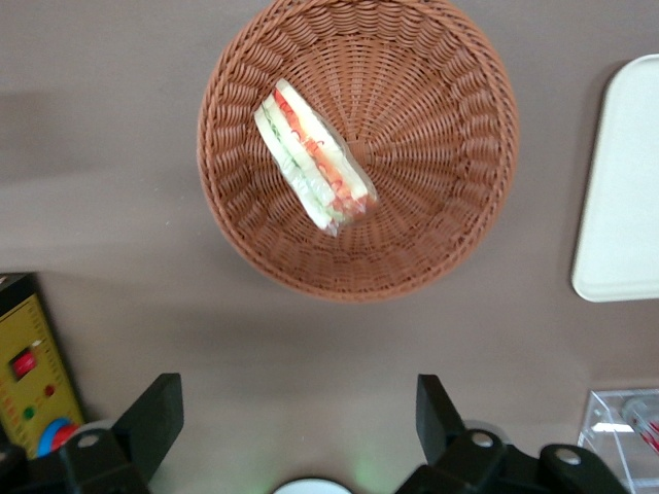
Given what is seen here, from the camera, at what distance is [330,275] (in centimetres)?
43.1

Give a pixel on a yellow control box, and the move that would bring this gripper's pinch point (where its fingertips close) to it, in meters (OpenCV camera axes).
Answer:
(32, 381), offset (-0.329, 0.095, 0.289)

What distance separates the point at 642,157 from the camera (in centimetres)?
41.7

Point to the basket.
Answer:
(444, 206)

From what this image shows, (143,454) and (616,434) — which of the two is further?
(616,434)

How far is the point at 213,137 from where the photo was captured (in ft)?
1.18

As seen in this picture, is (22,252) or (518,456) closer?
(518,456)

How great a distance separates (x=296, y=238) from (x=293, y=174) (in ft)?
0.41

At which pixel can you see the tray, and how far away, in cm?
(622, 196), 43.3 cm

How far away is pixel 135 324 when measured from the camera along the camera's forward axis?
498 millimetres

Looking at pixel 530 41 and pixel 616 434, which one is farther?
pixel 616 434

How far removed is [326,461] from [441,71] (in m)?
0.54

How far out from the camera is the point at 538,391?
540 mm

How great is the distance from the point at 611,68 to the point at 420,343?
357 mm

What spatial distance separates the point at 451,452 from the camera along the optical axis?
0.10m

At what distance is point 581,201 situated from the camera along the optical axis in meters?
0.44

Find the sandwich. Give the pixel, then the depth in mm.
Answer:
(312, 161), 321 mm

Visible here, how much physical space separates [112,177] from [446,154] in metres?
0.35

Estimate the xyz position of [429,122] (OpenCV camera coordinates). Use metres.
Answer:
(0.096, -0.127, 0.391)

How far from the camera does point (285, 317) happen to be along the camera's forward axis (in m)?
0.49

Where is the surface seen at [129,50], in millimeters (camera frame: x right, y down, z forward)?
(-194, -193, 380)
